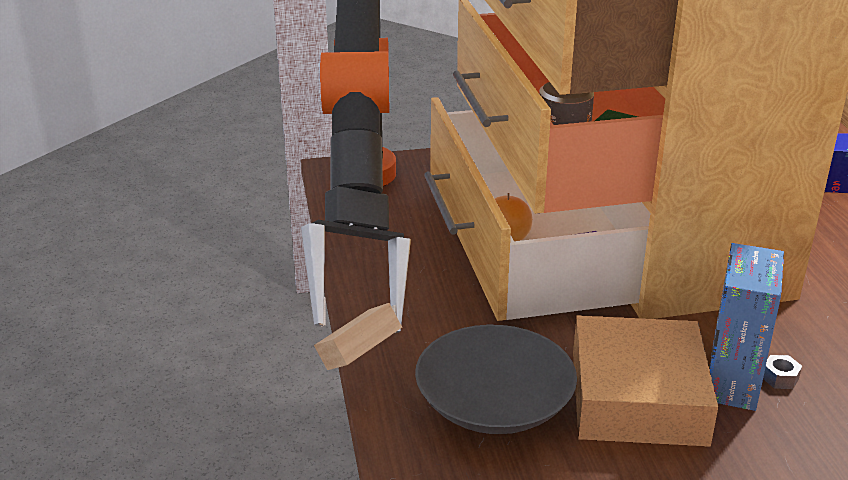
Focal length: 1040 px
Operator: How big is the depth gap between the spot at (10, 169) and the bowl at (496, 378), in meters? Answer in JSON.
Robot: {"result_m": 2.31}
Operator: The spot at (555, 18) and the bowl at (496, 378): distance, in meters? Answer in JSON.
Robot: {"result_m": 0.43}
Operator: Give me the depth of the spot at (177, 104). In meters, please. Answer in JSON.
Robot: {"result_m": 4.02}
